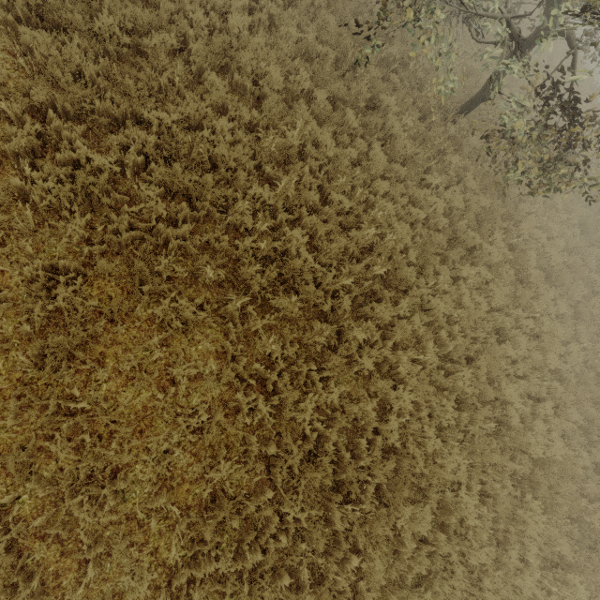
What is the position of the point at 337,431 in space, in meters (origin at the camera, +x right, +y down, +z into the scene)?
(0.68, 2.37, 5.39)

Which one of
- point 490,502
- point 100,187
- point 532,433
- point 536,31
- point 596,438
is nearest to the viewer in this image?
point 100,187

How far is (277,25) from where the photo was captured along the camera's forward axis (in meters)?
7.52

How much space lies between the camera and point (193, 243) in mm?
5047

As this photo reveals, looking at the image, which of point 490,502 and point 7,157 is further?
point 490,502

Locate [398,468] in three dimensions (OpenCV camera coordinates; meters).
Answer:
(1.80, 3.07, 5.47)

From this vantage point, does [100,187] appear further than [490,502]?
No

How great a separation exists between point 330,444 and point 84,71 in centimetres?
721

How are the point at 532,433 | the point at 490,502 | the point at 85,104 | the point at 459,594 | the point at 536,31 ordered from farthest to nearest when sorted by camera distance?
the point at 536,31 → the point at 532,433 → the point at 490,502 → the point at 459,594 → the point at 85,104

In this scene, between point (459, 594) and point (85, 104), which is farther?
point (459, 594)

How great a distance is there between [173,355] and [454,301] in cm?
648

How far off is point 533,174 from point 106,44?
8.83m

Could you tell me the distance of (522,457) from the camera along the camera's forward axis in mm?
6508

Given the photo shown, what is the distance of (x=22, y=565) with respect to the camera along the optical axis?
3262 millimetres

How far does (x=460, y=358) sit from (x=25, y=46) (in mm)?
10032

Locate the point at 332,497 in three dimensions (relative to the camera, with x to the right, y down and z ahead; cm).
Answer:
(52, 314, 478)

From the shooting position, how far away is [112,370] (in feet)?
13.7

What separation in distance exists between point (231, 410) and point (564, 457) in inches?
320

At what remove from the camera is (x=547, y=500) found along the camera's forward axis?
6.71m

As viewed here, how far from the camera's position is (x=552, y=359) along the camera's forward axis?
27.0 ft

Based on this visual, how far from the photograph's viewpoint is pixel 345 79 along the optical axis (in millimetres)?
8094

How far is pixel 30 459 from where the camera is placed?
11.1 feet

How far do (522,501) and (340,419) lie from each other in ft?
17.7
